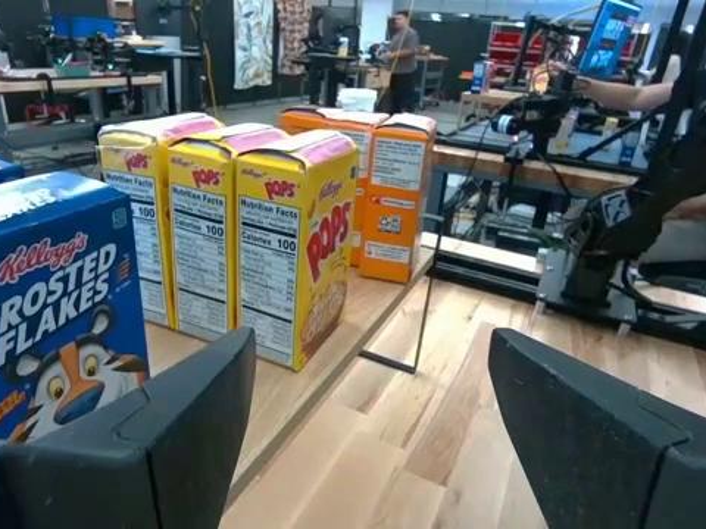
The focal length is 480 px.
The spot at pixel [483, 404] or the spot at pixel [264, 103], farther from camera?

The spot at pixel [264, 103], I'd say.

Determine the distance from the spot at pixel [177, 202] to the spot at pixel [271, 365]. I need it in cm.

They're about 11 cm apart.

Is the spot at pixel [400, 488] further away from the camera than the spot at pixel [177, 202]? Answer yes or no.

Yes.

